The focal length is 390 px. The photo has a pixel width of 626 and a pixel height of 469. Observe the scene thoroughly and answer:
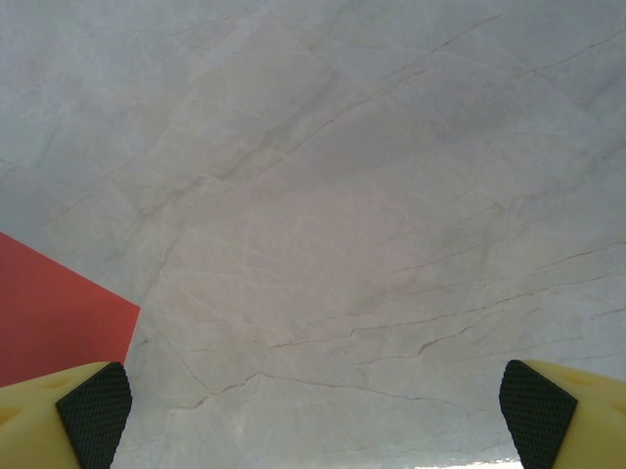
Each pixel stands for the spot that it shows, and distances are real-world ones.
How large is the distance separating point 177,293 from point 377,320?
125 millimetres

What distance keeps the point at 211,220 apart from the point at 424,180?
0.125m

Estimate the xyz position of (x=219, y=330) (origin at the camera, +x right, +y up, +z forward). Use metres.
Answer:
(-0.053, -0.056, 0.228)

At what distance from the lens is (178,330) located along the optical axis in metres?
0.239

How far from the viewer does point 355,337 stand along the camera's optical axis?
0.654 feet

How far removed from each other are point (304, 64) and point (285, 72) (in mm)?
12

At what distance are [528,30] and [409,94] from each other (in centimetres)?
5.9

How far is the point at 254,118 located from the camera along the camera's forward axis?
22.5cm

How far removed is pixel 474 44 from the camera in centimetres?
18.4

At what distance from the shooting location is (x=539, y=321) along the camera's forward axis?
170 mm

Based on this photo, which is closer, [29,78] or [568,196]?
[568,196]

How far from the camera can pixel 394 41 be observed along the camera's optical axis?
198mm

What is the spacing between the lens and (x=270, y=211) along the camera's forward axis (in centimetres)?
21.9

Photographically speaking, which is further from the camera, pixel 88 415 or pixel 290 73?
pixel 290 73

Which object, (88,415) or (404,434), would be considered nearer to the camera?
(88,415)

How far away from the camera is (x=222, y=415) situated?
0.226 meters

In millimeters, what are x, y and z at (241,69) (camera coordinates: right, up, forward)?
(-40, 100, 229)
